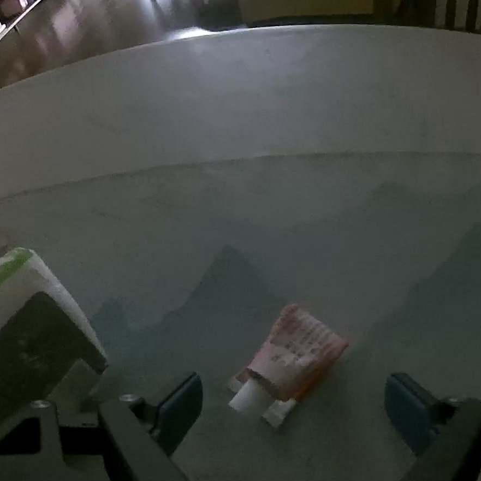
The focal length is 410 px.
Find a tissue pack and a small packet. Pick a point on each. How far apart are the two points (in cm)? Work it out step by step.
Tissue pack: at (0, 349), depth: about 12.9 cm
Small packet: at (292, 368), depth: about 14.3 cm
Gap across the image: about 11.6 cm
Depth gap = 14.3 - 12.9 = 1.4 cm
Straight-line distance = sqrt(gap across the image^2 + depth gap^2) = sqrt(11.6^2 + 1.4^2) = 11.7 cm
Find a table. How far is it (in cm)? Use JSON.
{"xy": [360, 130], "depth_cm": 24.0}
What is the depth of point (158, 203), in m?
0.222
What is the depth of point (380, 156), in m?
0.228
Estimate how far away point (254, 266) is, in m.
0.198
